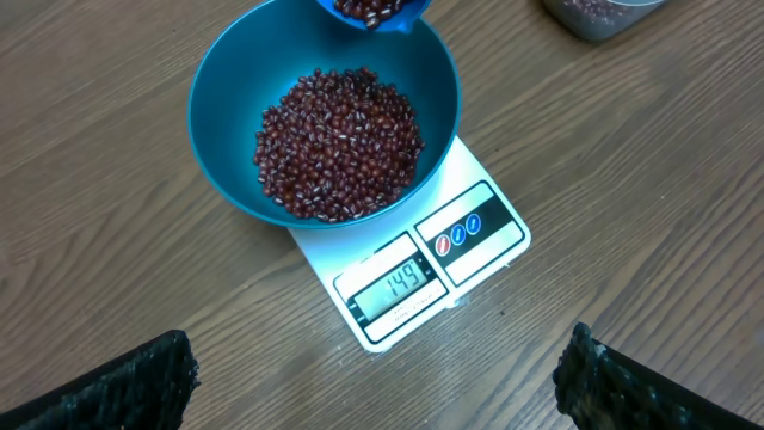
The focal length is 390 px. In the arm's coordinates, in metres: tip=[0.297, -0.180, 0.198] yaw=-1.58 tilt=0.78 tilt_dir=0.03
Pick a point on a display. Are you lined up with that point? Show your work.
Display: at (394, 287)
Spot straight below the gripper: (390, 347)
Offset right in the picture: about 0.003 m
Offset up in the picture: about 0.042 m
Picture right, in the arm's axes = (cos(yaw), sin(yaw)) = (cos(-1.58), sin(-1.58)) = (-0.009, -1.000)
Picture up, in the arm's axes = (-sin(yaw), cos(yaw)) = (1.000, -0.009)
Move = offset right * picture right + offset up * picture up = 0.003 * (-0.009, -1.000) + 0.042 * (1.000, -0.009) = (0.042, -0.003) m
Target = tip + move = (0.297, -0.180) + (0.042, -0.003) = (0.339, -0.183) m
Distance to move = sqrt(0.042^2 + (-0.003)^2) = 0.042 m
Lined up (within 0.02 m)? 0.042 >= 0.02, so no
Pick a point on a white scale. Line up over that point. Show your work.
White scale: at (479, 244)
Spot straight below the gripper: (390, 347)
Offset right in the picture: about 0.067 m
Offset up in the picture: about 0.075 m
Picture right, in the arm's axes = (cos(yaw), sin(yaw)) = (cos(-1.58), sin(-1.58)) = (-0.009, -1.000)
Picture up, in the arm's axes = (-sin(yaw), cos(yaw)) = (1.000, -0.009)
Move = offset right * picture right + offset up * picture up = 0.067 * (-0.009, -1.000) + 0.075 * (1.000, -0.009) = (0.074, -0.068) m
Target = tip + move = (0.297, -0.180) + (0.074, -0.068) = (0.371, -0.248) m
Distance to move = sqrt(0.074^2 + (-0.068)^2) = 0.100 m
Lined up before the move (within 0.02 m)? 0.100 >= 0.02, so no
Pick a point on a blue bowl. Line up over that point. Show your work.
Blue bowl: at (227, 108)
Spot straight below the gripper: (390, 347)
Offset right in the picture: about -0.114 m
Offset up in the picture: about 0.158 m
Picture right, in the arm's axes = (cos(yaw), sin(yaw)) = (cos(-1.58), sin(-1.58)) = (-0.009, -1.000)
Picture up, in the arm's axes = (-sin(yaw), cos(yaw)) = (1.000, -0.009)
Move = offset right * picture right + offset up * picture up = -0.114 * (-0.009, -1.000) + 0.158 * (1.000, -0.009) = (0.159, 0.113) m
Target = tip + move = (0.297, -0.180) + (0.159, 0.113) = (0.456, -0.067) m
Distance to move = sqrt(0.159^2 + 0.113^2) = 0.195 m
Lined up before the move (within 0.02 m)? 0.195 >= 0.02, so no
